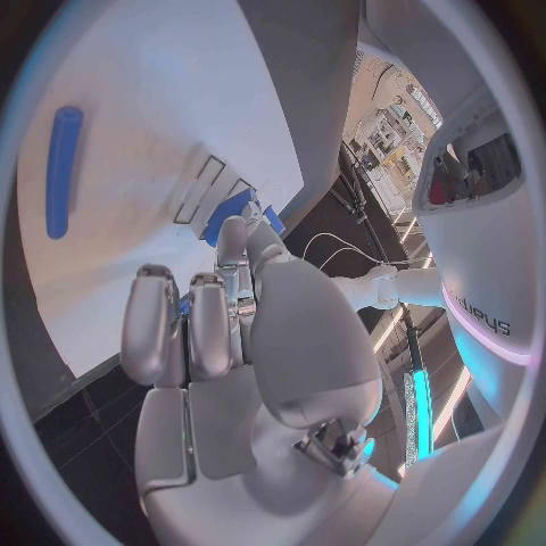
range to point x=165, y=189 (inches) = 4
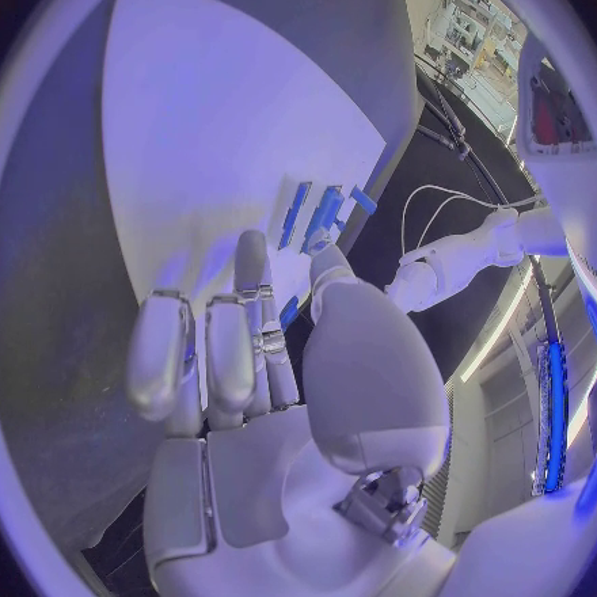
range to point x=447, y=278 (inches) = 13
